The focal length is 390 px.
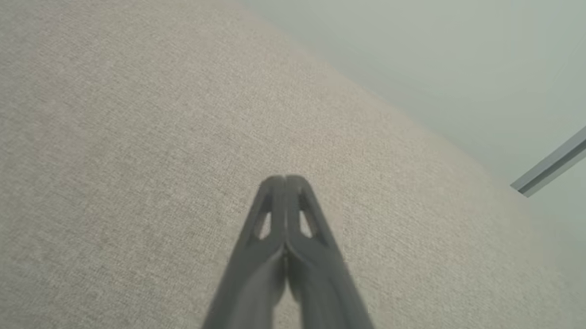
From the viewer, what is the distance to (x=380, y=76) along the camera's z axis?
79.4 centimetres

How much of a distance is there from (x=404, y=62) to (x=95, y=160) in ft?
2.23

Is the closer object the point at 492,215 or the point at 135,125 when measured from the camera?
the point at 135,125

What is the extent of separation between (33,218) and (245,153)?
130 millimetres

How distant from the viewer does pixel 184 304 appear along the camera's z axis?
18.9 cm

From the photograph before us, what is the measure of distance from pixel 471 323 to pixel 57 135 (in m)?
0.29

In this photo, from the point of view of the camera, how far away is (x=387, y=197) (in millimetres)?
326

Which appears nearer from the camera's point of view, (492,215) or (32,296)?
(32,296)

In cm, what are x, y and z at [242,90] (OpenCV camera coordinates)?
(-4.2, -6.2, 32.0)

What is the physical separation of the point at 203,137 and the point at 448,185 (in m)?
0.27

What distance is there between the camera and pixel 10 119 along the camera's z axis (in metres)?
0.20

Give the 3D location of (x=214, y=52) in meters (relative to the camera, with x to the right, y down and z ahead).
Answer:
(-0.070, -0.100, 0.339)

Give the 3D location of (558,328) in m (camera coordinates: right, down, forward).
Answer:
(0.225, 0.139, 0.338)

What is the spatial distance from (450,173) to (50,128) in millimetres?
381

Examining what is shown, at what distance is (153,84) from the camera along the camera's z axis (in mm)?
267

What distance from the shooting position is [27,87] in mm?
215

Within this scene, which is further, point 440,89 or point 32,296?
point 440,89

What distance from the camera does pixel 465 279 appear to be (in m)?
0.31

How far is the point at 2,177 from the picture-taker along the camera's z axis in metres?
0.18

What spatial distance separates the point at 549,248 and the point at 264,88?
36.9cm

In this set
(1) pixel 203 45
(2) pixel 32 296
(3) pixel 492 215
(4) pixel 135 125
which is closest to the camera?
(2) pixel 32 296

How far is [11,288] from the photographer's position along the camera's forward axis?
158 mm

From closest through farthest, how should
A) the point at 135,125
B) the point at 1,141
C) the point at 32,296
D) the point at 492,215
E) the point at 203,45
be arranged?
1. the point at 32,296
2. the point at 1,141
3. the point at 135,125
4. the point at 203,45
5. the point at 492,215
